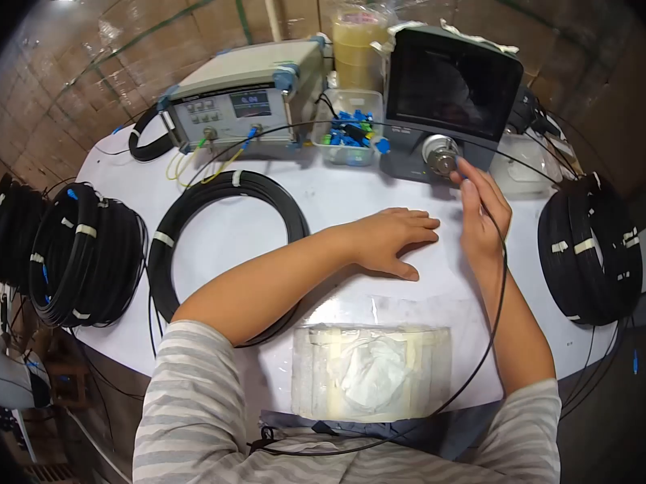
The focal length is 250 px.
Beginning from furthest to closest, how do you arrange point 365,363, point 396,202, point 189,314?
point 396,202 > point 365,363 > point 189,314

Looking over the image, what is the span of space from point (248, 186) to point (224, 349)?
0.283 meters

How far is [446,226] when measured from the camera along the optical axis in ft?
1.294

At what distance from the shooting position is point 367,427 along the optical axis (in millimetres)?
377

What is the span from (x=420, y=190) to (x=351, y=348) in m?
0.302

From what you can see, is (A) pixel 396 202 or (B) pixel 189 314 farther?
(A) pixel 396 202

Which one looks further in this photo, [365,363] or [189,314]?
[365,363]

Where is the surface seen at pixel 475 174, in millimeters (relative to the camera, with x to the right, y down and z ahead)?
(186, -83, 255)

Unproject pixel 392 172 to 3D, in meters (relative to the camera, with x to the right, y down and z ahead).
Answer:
(0.127, -0.129, 0.431)

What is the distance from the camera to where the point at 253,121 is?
394 millimetres

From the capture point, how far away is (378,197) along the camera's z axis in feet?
1.401

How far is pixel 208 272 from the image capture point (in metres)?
0.418

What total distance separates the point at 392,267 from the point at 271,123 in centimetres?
31.3

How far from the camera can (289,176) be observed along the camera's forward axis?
1.519 ft

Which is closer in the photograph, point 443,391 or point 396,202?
point 443,391

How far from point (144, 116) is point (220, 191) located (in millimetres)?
525

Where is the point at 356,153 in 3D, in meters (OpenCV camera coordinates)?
(0.061, -0.161, 0.432)

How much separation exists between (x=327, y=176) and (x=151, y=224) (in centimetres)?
40.7

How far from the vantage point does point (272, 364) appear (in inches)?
13.39

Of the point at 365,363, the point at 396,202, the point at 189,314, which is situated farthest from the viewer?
the point at 396,202

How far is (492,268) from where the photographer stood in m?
0.269

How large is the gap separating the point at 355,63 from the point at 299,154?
0.221m

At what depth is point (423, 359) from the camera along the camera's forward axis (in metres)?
0.296
